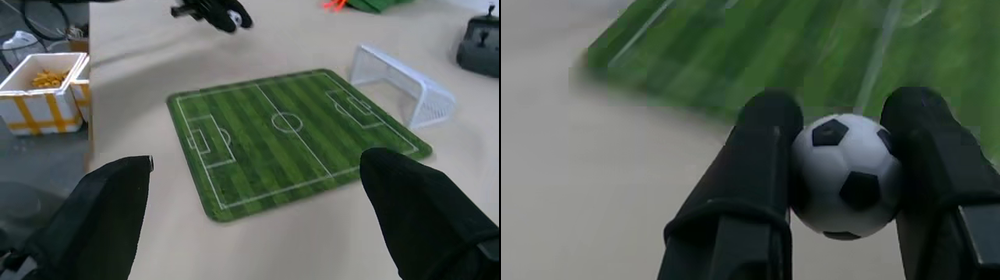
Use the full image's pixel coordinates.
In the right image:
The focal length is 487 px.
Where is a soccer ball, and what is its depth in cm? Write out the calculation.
Position in the image: (846, 173)
Endpoints: (846, 114), (846, 238)
Size in the image = 238 − 114 = 124 px
True size ≈ 2.1 cm
Distance from the camera = focal length × true size ÷ size in the image = 487 × 2.1 ÷ 124 = 8.2 cm
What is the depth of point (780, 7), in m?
0.24
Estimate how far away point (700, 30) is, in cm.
22.3
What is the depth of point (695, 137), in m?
0.18
